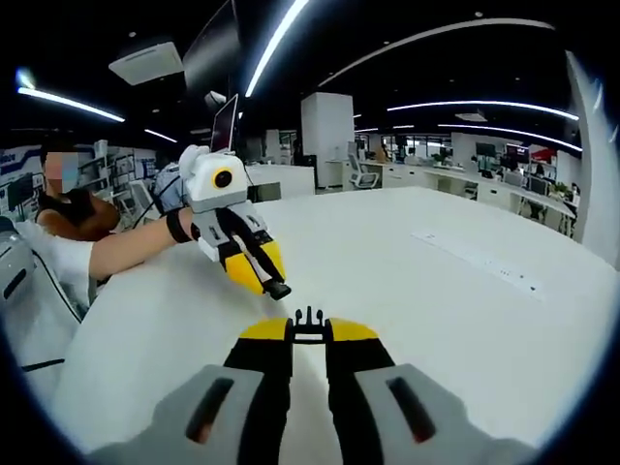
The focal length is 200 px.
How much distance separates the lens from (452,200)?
26.13 inches

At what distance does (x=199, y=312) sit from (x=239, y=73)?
4272 millimetres

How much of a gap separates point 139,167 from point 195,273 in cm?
637.7

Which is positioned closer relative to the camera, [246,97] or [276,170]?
[276,170]

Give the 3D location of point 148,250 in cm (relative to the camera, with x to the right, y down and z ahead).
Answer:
(-27.6, 3.0, 27.1)

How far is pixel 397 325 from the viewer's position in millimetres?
165

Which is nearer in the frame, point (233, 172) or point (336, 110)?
point (233, 172)

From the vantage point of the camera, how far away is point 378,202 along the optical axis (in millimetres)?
614

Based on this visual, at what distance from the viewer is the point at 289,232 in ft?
1.317

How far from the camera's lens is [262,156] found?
542.8 centimetres

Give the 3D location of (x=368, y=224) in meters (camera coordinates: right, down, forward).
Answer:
(0.129, -0.019, 0.431)

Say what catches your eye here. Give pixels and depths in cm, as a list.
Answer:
- monitor [225,121]: 72.2 cm
- flat strip [475,254]: 26.7 cm

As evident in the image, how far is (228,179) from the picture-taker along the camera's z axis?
0.228 meters

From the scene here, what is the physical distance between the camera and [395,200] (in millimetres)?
645

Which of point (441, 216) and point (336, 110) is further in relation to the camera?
point (336, 110)

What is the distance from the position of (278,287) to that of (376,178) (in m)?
3.339

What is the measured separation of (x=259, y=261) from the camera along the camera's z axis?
0.224 m

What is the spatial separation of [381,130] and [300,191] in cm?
440.2
